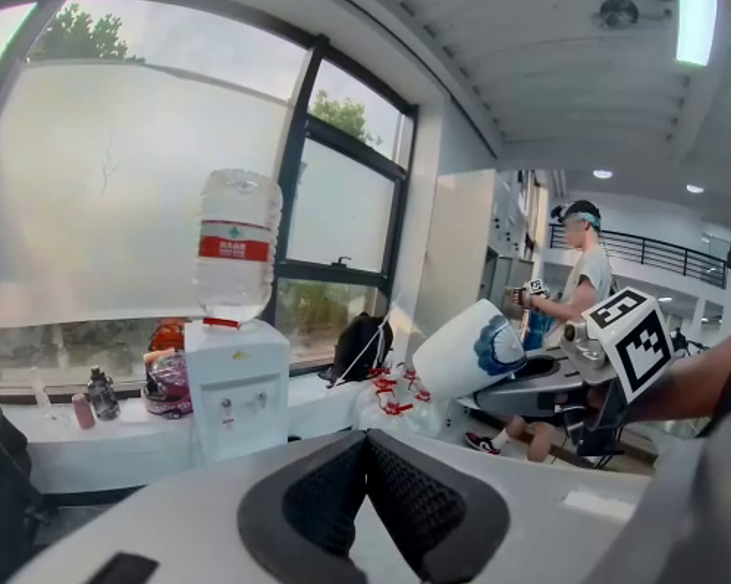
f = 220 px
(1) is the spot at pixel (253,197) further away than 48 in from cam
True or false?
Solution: False.
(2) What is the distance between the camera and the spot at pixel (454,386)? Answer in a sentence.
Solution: In camera coordinates, the spot at pixel (454,386) has a depth of 8 in.
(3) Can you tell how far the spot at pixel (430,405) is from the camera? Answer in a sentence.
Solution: The camera is separated from the spot at pixel (430,405) by 42 in.
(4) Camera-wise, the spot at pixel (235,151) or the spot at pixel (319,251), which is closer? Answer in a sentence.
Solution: Comparing how far the spot at pixel (235,151) and the spot at pixel (319,251) are from the camera, the nearer is the spot at pixel (235,151).
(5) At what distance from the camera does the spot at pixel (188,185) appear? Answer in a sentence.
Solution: From where the picture was taken, the spot at pixel (188,185) is about 34 in away.
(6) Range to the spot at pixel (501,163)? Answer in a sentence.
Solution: From the viewpoint of this photo, the spot at pixel (501,163) is 87 in away.
